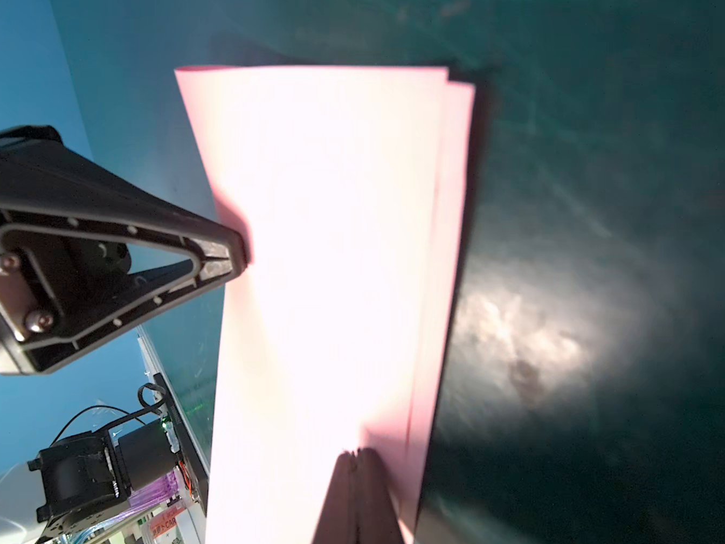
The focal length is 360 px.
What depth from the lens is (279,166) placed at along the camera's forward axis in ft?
0.293

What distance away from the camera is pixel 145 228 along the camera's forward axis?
0.107m

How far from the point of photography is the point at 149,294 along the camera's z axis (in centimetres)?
11.7

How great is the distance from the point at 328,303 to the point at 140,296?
0.070 m

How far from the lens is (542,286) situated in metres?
0.049

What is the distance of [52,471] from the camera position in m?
0.373

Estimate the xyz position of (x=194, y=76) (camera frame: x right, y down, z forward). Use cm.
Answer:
(-5.6, -6.0, 11.6)

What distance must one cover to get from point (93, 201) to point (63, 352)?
0.171 feet

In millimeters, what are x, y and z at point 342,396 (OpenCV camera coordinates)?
(-6, 30, 95)

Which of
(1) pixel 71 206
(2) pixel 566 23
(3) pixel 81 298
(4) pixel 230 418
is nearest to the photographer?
(2) pixel 566 23

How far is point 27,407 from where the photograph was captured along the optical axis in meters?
0.632

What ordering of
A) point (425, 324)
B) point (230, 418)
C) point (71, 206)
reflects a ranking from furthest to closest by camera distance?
point (230, 418), point (71, 206), point (425, 324)

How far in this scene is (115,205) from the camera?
3.99 inches

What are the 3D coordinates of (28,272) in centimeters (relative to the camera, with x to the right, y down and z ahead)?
(-10.2, 0.0, 10.7)

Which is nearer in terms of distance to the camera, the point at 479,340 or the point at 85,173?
the point at 479,340

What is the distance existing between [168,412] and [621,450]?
53.0 centimetres

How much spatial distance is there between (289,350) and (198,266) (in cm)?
3.9

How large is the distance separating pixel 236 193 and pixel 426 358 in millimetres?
81

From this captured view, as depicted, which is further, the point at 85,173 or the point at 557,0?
the point at 85,173

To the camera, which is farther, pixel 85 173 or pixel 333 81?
pixel 85 173

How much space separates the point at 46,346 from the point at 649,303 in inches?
6.08

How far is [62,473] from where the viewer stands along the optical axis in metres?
0.378

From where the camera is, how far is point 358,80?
6.2 centimetres
